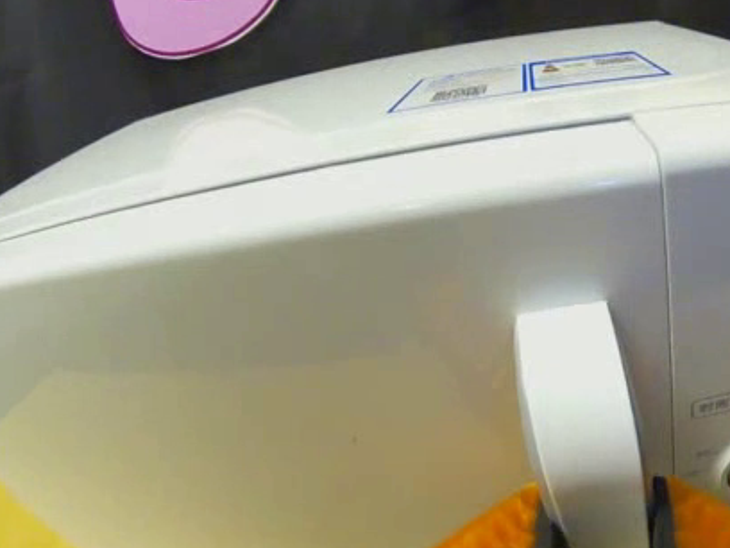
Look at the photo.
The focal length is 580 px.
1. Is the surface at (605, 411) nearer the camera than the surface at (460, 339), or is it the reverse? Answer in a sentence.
Checking the surface at (605, 411) against the surface at (460, 339), the one with less depth is the surface at (605, 411).
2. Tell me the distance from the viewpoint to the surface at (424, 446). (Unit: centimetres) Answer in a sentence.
The camera is separated from the surface at (424, 446) by 14.2 cm.
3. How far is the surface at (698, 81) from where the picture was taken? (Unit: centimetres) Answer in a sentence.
The range from the camera to the surface at (698, 81) is 12.3 cm.
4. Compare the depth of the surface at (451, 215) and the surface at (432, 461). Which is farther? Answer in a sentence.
Measured from the camera, the farther of the surface at (451, 215) and the surface at (432, 461) is the surface at (432, 461).
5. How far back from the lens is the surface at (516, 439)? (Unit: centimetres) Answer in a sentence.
Seen from the camera, the surface at (516, 439) lies at a depth of 13.4 cm.
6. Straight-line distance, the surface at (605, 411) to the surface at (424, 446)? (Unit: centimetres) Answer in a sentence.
The real-world distance between the surface at (605, 411) and the surface at (424, 446) is approximately 5.9 cm.
